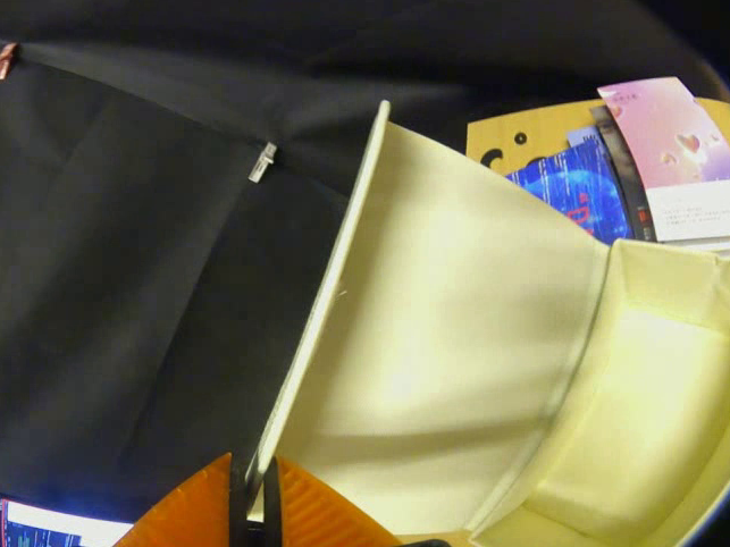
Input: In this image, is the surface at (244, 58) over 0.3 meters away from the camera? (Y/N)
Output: Y
